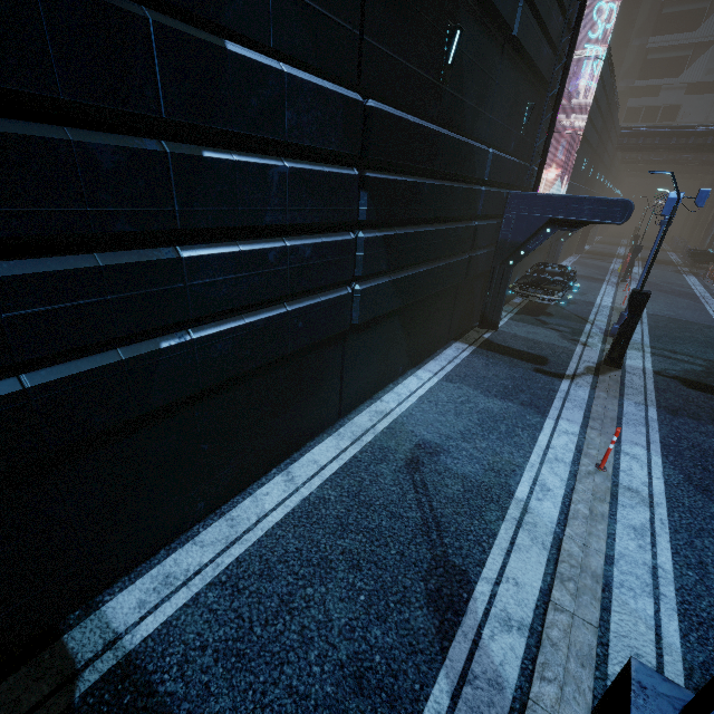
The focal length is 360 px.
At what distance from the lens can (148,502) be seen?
4.54 meters

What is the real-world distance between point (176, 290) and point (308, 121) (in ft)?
8.89

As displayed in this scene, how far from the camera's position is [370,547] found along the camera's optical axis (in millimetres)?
5215

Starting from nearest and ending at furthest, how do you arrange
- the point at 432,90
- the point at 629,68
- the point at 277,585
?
the point at 277,585, the point at 432,90, the point at 629,68

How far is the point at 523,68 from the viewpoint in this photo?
10.5 meters

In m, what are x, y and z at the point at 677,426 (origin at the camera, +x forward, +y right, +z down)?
(8.68, 7.80, 1.70)

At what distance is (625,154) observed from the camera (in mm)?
48375

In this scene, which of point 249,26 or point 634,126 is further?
point 634,126

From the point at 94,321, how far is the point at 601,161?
137ft

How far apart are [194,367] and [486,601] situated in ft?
15.5

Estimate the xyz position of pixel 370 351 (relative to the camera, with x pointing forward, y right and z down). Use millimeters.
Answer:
(8109, 317, -114)

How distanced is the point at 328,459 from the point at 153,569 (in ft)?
10.3

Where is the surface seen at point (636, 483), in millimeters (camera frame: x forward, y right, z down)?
(6797, 5321, 2411)

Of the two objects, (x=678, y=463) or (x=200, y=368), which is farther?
(x=678, y=463)

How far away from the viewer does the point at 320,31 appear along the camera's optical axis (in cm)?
450

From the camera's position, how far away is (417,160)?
6859 millimetres

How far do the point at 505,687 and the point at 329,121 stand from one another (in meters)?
7.07

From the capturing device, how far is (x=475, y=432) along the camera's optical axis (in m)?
7.92

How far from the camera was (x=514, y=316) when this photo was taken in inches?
627

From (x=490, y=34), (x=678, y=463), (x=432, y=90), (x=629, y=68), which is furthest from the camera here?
(x=629, y=68)

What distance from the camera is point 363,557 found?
5066mm

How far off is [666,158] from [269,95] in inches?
2491

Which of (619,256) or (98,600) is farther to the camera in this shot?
(619,256)
